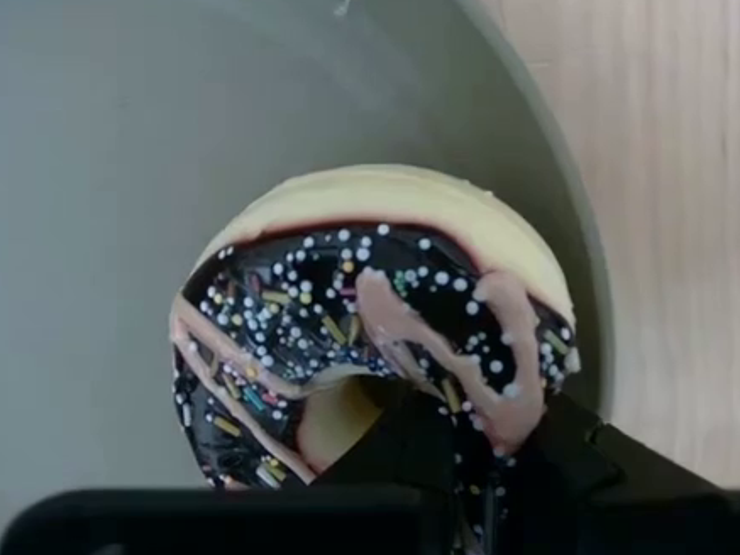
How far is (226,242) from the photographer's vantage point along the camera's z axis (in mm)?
89

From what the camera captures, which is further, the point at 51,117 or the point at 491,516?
the point at 51,117

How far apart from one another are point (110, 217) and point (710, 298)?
0.125m

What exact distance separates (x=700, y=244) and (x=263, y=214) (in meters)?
0.086

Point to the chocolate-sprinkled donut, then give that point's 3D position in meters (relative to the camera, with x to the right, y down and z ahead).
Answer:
[380,320], at (0.002, 0.006, 0.079)

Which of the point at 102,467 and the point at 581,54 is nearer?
the point at 581,54

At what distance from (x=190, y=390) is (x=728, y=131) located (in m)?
0.110

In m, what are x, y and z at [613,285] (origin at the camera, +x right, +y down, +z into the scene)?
(0.051, 0.002, 0.112)

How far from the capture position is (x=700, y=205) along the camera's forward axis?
10.4 centimetres

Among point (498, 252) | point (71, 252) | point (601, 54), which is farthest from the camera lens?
point (71, 252)

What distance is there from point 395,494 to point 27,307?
118mm

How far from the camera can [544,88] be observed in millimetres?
101

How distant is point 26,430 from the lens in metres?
0.137

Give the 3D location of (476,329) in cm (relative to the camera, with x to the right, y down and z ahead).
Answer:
(1.5, 0.7, 7.5)

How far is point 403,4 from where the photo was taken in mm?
100

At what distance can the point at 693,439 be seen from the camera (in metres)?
0.120

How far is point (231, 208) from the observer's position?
0.370ft

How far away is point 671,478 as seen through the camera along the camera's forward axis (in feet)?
0.191
